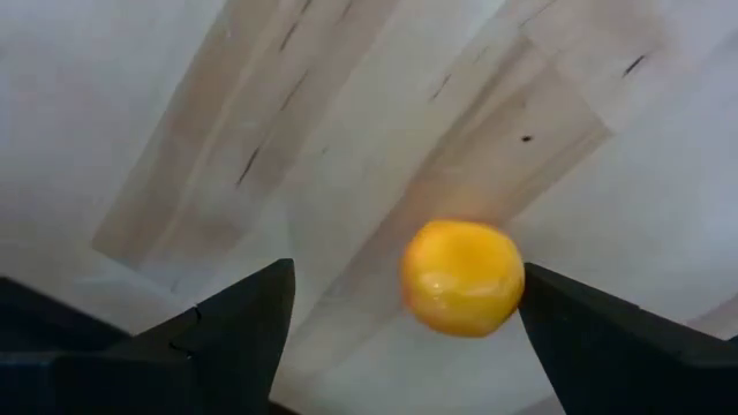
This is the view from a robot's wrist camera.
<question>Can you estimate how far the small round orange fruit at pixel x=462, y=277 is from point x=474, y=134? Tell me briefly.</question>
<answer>Estimated: 3.6 cm.</answer>
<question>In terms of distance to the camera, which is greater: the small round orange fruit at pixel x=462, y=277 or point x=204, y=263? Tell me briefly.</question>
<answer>point x=204, y=263</answer>
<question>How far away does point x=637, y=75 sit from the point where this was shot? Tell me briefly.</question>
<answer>Estimated at 8.7 cm.</answer>
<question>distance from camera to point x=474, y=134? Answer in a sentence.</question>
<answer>Its depth is about 9.5 cm.</answer>
